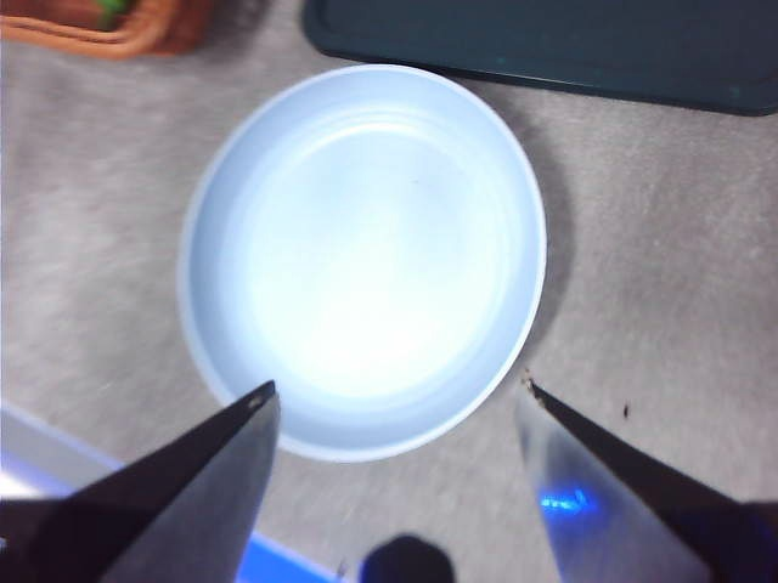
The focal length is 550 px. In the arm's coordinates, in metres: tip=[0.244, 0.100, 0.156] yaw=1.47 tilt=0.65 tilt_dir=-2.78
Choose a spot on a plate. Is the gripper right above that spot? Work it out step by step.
Plate: at (362, 261)
Where the gripper would land: (481, 399)
Error right in the picture: about -0.067 m
Error up in the picture: about 0.074 m
Picture right, in the arm's axes = (cos(yaw), sin(yaw)) = (cos(1.47), sin(1.47)) = (0.101, 0.995)
Picture up, in the arm's axes = (-sin(yaw), cos(yaw)) = (-0.995, 0.101)
Move = error right * picture right + error up * picture up = -0.067 * (0.101, 0.995) + 0.074 * (-0.995, 0.101) = (-0.080, -0.059) m
New position = tip + move = (0.244, 0.100) + (-0.080, -0.059) = (0.164, 0.041) m
Length of the move = sqrt((-0.080)^2 + (-0.059)^2) = 0.099 m
Lined up (within 0.02 m)? 0.099 >= 0.02, so no
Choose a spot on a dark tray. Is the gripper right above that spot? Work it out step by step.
Dark tray: at (693, 54)
Where the gripper would land: (481, 399)
Error right in the picture: about 0.100 m
Error up in the picture: about 0.160 m
Picture right, in the arm's axes = (cos(yaw), sin(yaw)) = (cos(1.47), sin(1.47)) = (0.101, 0.995)
Picture up, in the arm's axes = (-sin(yaw), cos(yaw)) = (-0.995, 0.101)
Move = error right * picture right + error up * picture up = 0.100 * (0.101, 0.995) + 0.160 * (-0.995, 0.101) = (-0.149, 0.116) m
New position = tip + move = (0.244, 0.100) + (-0.149, 0.116) = (0.095, 0.216) m
Length of the move = sqrt((-0.149)^2 + 0.116^2) = 0.189 m
Lined up (within 0.02 m)? 0.189 >= 0.02, so no
